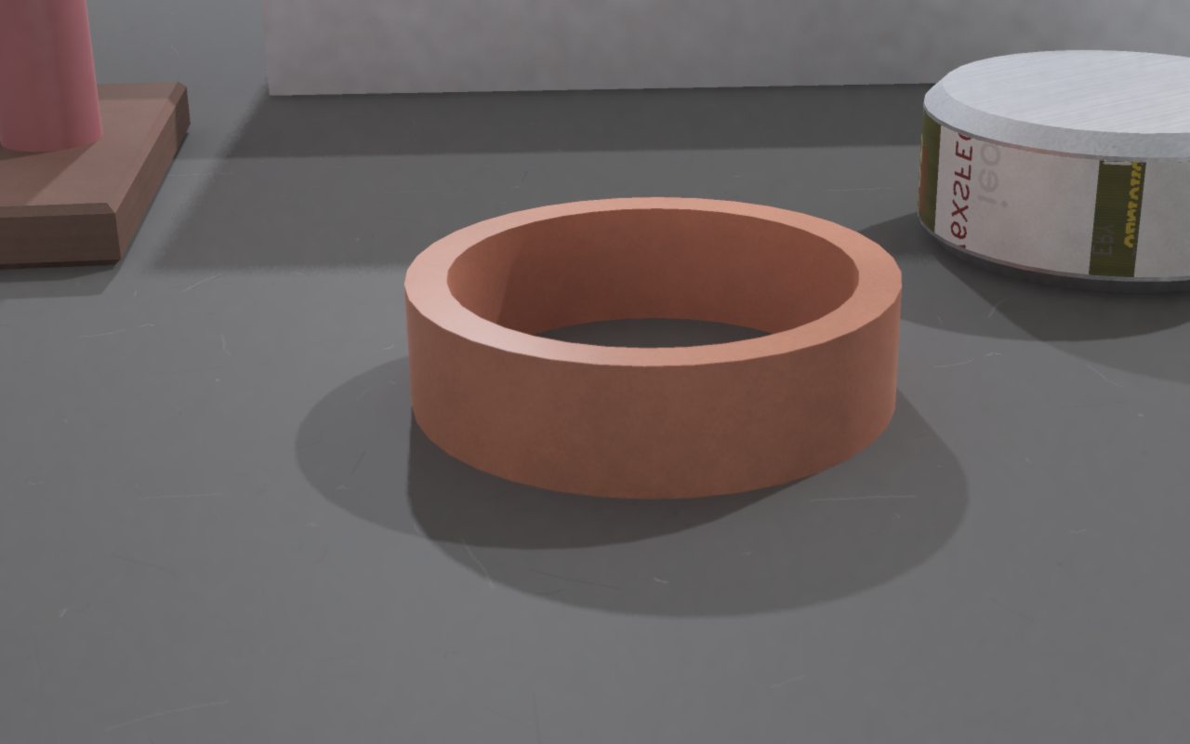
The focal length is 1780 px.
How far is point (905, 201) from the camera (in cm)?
44.6
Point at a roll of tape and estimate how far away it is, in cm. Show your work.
Location: (654, 393)
Edge pixels: (408, 348), (897, 348)
Span in pixels = 897 − 408 = 489 px
Real span ≈ 8.7 cm
Depth = focal length × real span / span in pixels = 1780 × 8.7 / 489 = 31.7 cm
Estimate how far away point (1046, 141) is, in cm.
37.2
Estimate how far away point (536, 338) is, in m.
0.30
